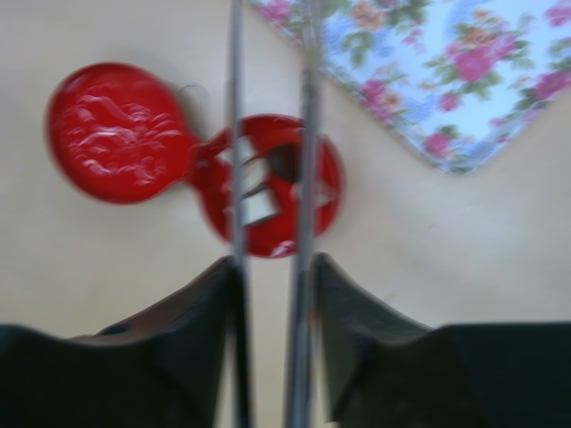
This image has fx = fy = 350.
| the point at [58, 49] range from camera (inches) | 12.5 |
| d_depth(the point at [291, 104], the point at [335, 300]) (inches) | 7.5 |
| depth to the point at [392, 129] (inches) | 10.7 |
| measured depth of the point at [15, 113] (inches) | 13.3 |
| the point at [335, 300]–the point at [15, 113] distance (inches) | 15.3 |
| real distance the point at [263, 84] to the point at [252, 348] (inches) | 9.2 |
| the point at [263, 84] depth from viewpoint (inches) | 11.3 |
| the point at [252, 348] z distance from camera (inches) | 12.8 |
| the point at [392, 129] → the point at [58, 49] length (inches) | 12.0 |
